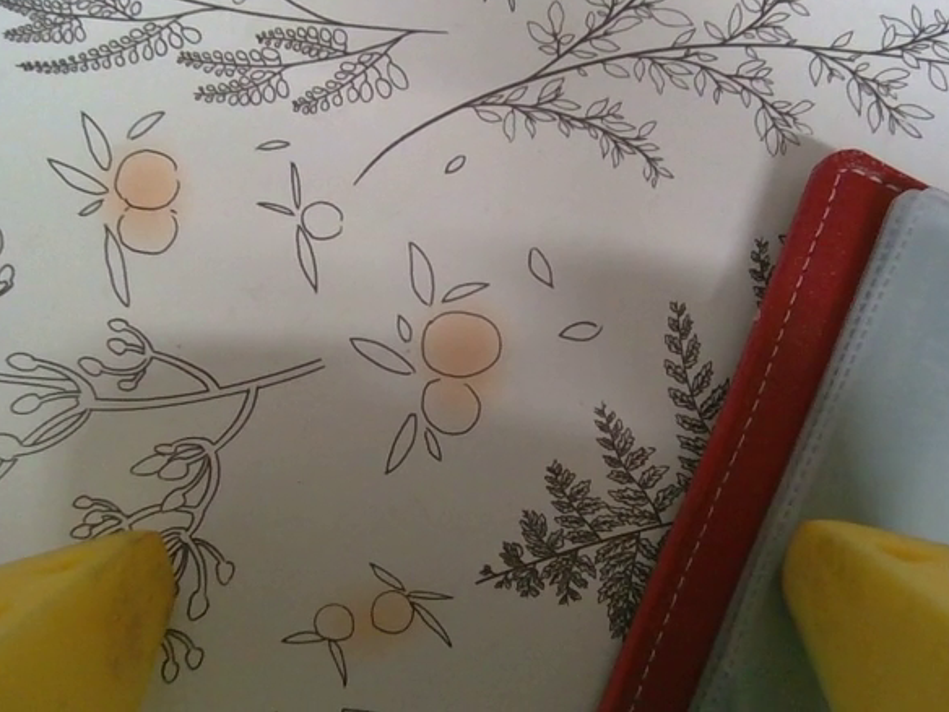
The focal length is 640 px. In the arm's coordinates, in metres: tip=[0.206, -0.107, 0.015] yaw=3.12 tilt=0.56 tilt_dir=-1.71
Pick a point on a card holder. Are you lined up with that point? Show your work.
Card holder: at (723, 486)
Going straight down, the gripper lands at: (480, 545)
Offset right in the picture ~ 0.037 m
Offset up in the picture ~ 0.010 m
Picture right, in the arm's axes = (cos(yaw), sin(yaw)) = (cos(3.12), sin(3.12)) = (-1.000, 0.022)
Picture up, in the arm's axes = (-sin(yaw), cos(yaw)) = (-0.022, -1.000)
Move = offset right * picture right + offset up * picture up = 0.037 * (-1.000, 0.022) + 0.010 * (-0.022, -1.000) = (-0.037, -0.009) m
Target = tip + move = (0.206, -0.107) + (-0.037, -0.009) = (0.169, -0.116) m
Distance to move = sqrt((-0.037)**2 + (-0.009)**2) = 0.038 m
Lined up (within 0.02 m)? 0.038 >= 0.02, so no
